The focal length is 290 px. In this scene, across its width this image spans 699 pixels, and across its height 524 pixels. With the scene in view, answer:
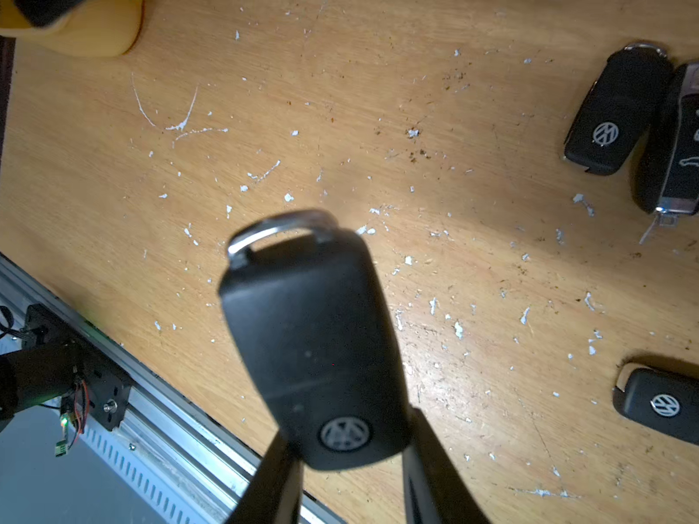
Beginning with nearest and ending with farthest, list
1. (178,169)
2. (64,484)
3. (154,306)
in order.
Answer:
(178,169)
(154,306)
(64,484)

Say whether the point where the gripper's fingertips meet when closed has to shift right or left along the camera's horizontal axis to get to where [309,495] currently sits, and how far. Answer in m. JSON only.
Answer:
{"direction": "left", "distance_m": 0.037}

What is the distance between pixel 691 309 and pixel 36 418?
715 mm

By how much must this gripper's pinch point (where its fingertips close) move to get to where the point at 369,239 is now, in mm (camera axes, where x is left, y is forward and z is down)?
(-18, 146, -68)

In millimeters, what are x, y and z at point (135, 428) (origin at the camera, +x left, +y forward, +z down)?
(256, 346, 185)

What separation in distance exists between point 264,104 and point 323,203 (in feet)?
0.343

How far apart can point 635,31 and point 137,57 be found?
433mm

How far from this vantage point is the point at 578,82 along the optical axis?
7.45 inches

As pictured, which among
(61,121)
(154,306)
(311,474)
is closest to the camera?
(311,474)

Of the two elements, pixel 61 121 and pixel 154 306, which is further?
pixel 61 121

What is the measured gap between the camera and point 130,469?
35.1 cm

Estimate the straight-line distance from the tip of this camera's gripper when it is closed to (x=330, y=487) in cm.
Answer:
22.2

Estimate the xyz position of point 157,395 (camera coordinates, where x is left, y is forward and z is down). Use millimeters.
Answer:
(221, 334, 143)

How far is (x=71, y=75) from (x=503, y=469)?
594 millimetres

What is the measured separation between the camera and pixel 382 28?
0.745ft

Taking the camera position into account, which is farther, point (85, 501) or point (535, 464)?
point (85, 501)

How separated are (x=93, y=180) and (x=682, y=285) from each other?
0.551 metres

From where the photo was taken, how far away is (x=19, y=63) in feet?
1.263

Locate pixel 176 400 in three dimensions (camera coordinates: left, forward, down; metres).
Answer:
(0.194, 0.326, 0.145)

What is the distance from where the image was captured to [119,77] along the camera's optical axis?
325 millimetres

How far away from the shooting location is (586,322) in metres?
0.197

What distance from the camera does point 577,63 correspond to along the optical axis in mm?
189

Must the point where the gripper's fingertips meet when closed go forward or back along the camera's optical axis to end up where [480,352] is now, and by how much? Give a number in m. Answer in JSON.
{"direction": "forward", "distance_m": 0.124}

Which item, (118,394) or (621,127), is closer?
(621,127)

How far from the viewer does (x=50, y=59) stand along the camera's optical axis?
364mm

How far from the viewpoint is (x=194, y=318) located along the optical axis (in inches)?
12.23

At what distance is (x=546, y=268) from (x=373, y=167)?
141mm
